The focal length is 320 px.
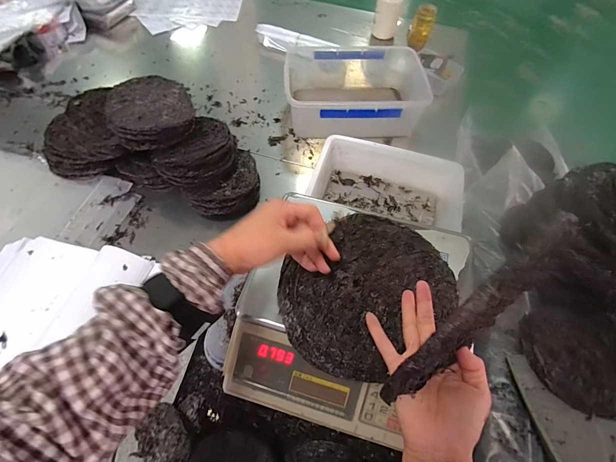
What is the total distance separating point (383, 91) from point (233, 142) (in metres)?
0.632

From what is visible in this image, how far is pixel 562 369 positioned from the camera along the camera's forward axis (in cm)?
49.0

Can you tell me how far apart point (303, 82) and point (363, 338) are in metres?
0.976

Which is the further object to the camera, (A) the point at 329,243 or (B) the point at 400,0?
(B) the point at 400,0

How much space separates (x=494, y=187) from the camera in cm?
73.3

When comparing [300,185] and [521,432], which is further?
[300,185]

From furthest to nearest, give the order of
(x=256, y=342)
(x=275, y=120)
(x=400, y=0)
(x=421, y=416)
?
(x=400, y=0), (x=275, y=120), (x=256, y=342), (x=421, y=416)

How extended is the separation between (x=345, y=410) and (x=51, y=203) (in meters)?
0.876

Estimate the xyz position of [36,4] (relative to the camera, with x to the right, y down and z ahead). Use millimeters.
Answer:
(-1042, -871, 1215)

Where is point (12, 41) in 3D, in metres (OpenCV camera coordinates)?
(-1.005, -0.645, 1.076)

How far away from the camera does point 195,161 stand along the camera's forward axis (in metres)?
0.747

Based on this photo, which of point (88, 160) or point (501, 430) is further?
point (88, 160)

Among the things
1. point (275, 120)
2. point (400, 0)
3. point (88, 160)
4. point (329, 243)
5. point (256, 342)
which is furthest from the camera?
point (400, 0)

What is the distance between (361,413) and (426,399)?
16.4cm

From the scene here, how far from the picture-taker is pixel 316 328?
369 millimetres

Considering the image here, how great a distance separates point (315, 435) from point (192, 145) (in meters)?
0.673

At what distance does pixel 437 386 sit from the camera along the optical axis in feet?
1.055

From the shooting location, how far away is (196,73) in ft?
3.755

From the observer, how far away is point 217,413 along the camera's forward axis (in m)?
0.618

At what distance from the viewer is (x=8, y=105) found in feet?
3.319

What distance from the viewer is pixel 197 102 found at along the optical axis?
3.473 ft

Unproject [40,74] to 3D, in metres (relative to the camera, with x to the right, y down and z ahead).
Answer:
(-0.975, -0.571, 1.153)

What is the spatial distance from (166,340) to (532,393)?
53.7cm
